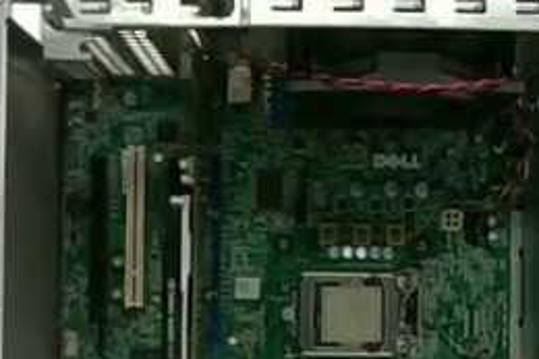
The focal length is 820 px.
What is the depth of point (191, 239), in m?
0.375
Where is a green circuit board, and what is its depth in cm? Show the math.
Pixel: (260, 264)
Endpoints: (65, 307), (508, 307)
Size in the image = 508 - 65 = 443 px
Physical size ≈ 24.1 cm
Distance from the camera = focal length × physical size / size in the image = 820 × 24.1 / 443 = 44.6 cm
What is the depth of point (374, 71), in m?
0.306
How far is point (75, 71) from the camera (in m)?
0.415
